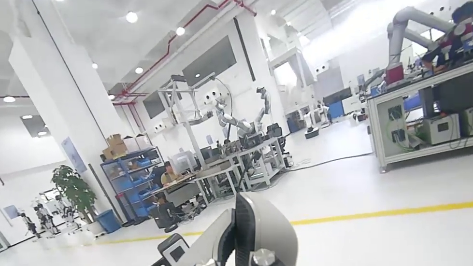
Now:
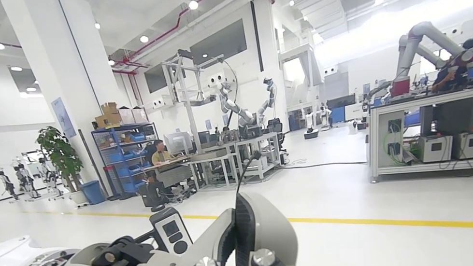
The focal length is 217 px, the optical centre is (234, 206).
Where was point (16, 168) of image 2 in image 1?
[35, 208]
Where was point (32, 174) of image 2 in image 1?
[51, 212]
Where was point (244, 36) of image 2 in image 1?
[232, 51]
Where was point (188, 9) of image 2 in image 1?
[176, 36]
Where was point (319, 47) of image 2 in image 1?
[306, 48]
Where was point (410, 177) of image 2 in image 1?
[421, 162]
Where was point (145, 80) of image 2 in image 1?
[145, 107]
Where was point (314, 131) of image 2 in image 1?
[315, 130]
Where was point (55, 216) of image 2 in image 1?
[76, 249]
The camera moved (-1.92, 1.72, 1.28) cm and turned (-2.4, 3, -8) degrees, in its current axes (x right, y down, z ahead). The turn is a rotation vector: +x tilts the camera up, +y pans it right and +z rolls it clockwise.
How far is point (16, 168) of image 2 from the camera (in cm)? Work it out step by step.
Same point in image 1: (35, 208)
Lens distortion: small
Without the rotation = (35, 208) rotated by (2.4, -3, 8) degrees = (15, 169)
Parallax in x = 15 − 16 = -1 px, too small to triangulate
Depth ≈ 587.9 cm
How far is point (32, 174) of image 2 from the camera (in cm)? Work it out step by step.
Same point in image 1: (51, 212)
Lens distortion: small
Without the rotation = (51, 212) rotated by (2.4, -3, 8) degrees = (32, 175)
Parallax in y = 175 − 174 = 1 px, too small to triangulate
Depth ≈ 593.3 cm
